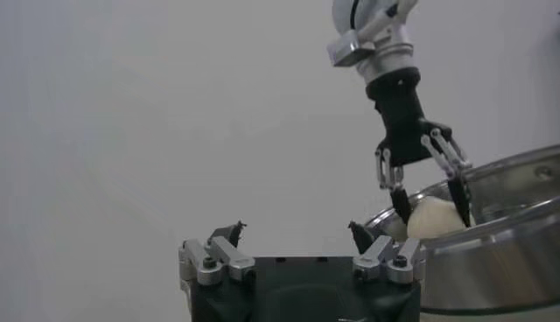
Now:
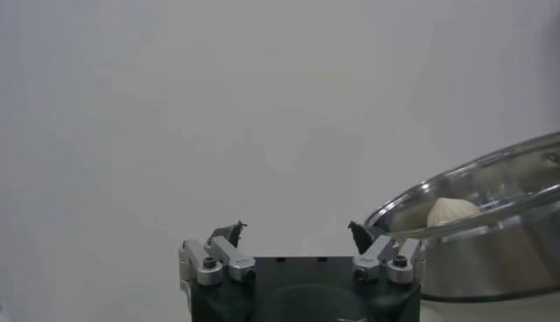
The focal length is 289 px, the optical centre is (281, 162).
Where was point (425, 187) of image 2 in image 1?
[420, 197]
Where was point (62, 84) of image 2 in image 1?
[59, 85]
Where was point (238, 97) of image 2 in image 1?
[236, 103]
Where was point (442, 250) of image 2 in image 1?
[435, 262]
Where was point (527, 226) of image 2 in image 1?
[519, 240]
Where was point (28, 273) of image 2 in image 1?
[16, 276]
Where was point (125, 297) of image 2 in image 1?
[115, 302]
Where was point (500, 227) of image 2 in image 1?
[493, 241]
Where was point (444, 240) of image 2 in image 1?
[436, 251]
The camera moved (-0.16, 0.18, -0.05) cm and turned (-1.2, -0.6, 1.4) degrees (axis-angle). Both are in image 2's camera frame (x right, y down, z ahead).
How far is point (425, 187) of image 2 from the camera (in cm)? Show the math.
Same point in image 1: (420, 197)
Lens distortion: small
Without the rotation = (420, 197) rotated by (1.2, 0.6, -1.4) degrees = (424, 188)
Shift in x = 424 - 425 = -1 px, too small to triangulate
Depth ~ 49.2 cm
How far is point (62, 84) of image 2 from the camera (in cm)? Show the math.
Same point in image 1: (59, 85)
Lens distortion: small
Without the rotation = (59, 85) rotated by (1.2, 0.6, -1.4) degrees = (61, 85)
Shift in x = 61 - 62 = -1 px, too small to triangulate
Depth ~ 64.1 cm
